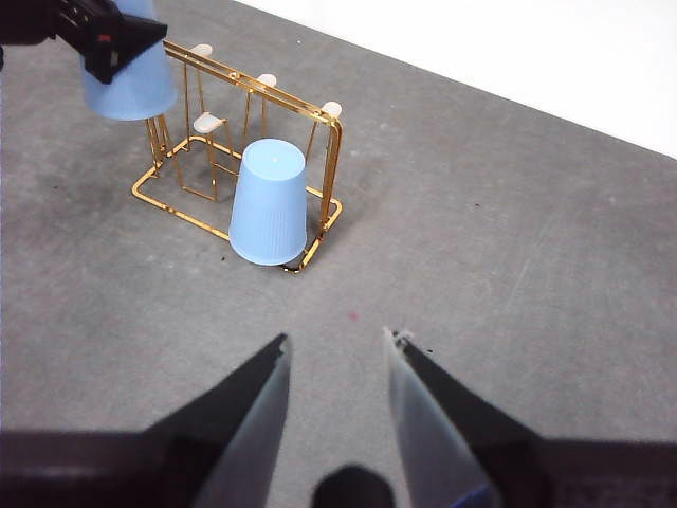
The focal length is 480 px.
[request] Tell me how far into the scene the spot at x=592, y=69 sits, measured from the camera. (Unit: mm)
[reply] It's roughly 742 millimetres from the lens.
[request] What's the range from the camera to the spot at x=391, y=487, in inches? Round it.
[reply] Close to 16 inches.
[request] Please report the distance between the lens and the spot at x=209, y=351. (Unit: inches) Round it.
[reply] Roughly 18 inches from the viewpoint.
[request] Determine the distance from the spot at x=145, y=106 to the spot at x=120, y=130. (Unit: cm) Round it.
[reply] About 20 centimetres.
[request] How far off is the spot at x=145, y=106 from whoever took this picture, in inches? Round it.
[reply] 17 inches.
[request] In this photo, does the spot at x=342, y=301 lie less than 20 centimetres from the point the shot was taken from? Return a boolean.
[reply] False
